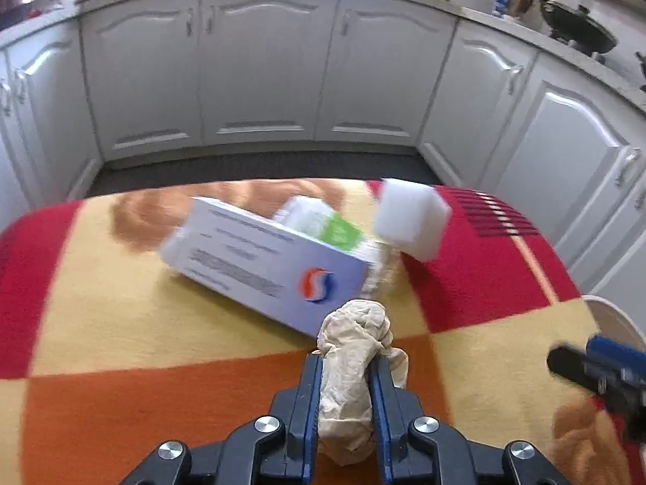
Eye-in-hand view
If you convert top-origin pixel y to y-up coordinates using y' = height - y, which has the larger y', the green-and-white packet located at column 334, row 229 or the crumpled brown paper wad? the green-and-white packet
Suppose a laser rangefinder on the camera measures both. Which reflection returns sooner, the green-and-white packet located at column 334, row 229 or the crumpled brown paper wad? the crumpled brown paper wad
